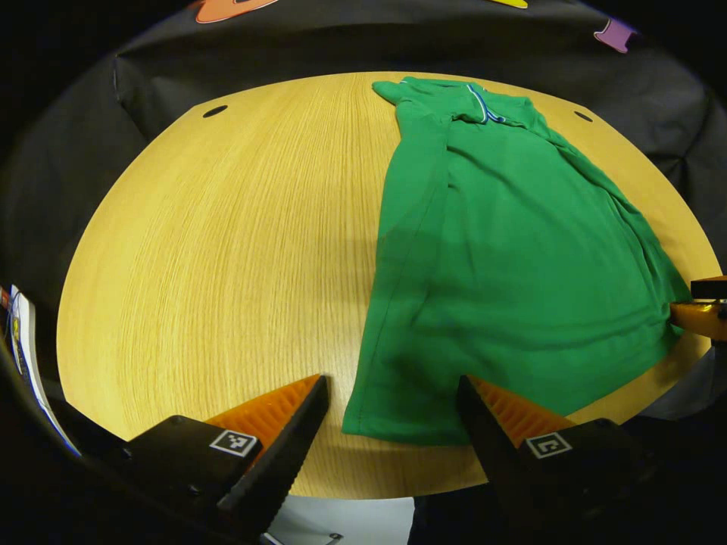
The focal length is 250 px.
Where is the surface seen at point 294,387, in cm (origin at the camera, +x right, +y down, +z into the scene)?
(-3.6, 6.3, 10.4)

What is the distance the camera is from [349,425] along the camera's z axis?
0.355 feet

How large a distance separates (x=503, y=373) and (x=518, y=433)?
0.068 m

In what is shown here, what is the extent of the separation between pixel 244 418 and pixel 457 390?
111 millimetres

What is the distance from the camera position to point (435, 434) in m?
0.103

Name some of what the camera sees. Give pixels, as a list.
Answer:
- shirt (520, 256)
- table (217, 265)

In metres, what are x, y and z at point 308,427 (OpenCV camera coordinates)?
(-0.027, 0.077, 0.085)

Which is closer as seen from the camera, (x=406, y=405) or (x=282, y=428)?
(x=282, y=428)

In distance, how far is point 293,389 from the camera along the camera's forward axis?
0.102m

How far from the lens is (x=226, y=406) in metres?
0.116

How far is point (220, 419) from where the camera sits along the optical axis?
6.8cm

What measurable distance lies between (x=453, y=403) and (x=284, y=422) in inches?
3.62

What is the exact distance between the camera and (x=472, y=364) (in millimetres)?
121

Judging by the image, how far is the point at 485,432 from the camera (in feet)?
0.238

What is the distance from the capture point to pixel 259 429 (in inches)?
2.64

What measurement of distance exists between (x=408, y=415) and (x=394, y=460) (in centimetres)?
4.0

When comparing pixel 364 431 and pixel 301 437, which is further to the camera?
pixel 364 431
